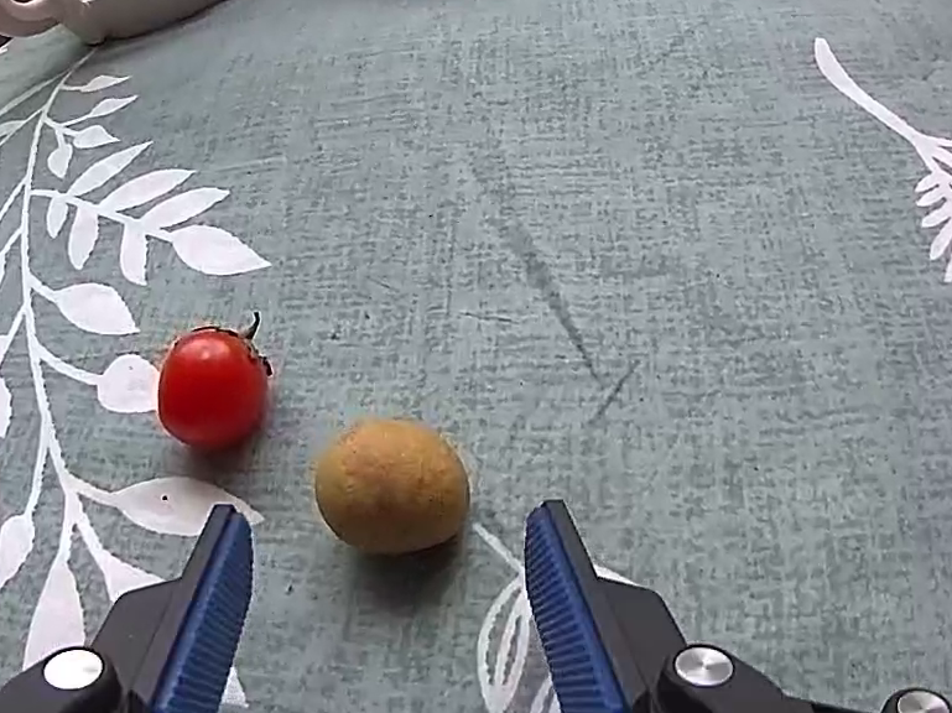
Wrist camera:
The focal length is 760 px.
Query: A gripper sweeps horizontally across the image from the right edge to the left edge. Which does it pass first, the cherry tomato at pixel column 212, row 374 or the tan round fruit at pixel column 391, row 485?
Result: the tan round fruit
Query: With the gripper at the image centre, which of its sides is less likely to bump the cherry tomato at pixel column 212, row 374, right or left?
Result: right
